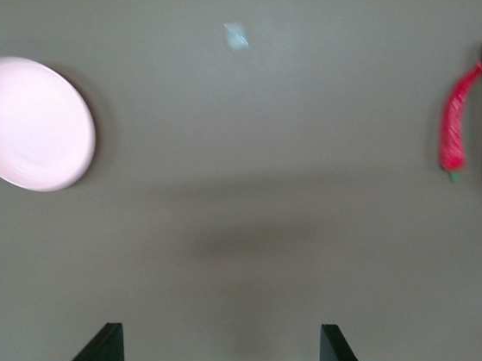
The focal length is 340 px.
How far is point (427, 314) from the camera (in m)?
0.635
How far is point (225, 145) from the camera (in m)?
0.540
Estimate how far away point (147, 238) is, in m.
0.597
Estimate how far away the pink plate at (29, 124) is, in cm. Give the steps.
Physical span ≈ 20.1 cm
Opposite edges: (30, 60), (30, 189)
Span in the image = 189 - 60 = 129 px
Distance from the camera = focal length * physical span / span in the image = 340 * 20.1 / 129 = 53.0 cm
